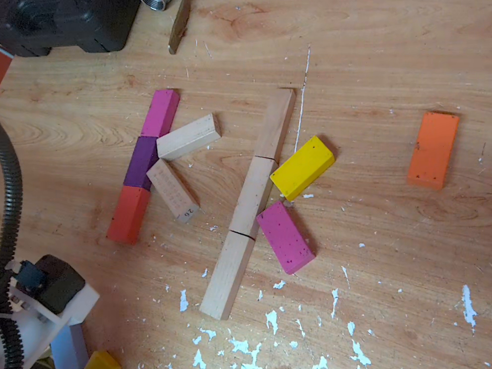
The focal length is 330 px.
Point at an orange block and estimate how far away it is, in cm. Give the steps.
Location: (437, 129)
Edge pixels: (423, 186), (442, 113)
Apparent size = √((442 - 423)² + (186 - 113)²) = 75 px
True size ≈ 6.5 cm
Distance = focal length · true size / apparent size = 330 · 6.5 / 75 = 28.6 cm
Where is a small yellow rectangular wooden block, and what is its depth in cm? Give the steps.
Location: (311, 160)
Edge pixels: (279, 189), (326, 147)
Apparent size = √((326 - 279)² + (189 - 147)²) = 63 px
True size ≈ 5.9 cm
Distance = focal length · true size / apparent size = 330 · 5.9 / 63 = 30.9 cm
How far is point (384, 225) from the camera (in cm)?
29.6
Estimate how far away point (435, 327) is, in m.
0.26
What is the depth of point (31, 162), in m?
0.48
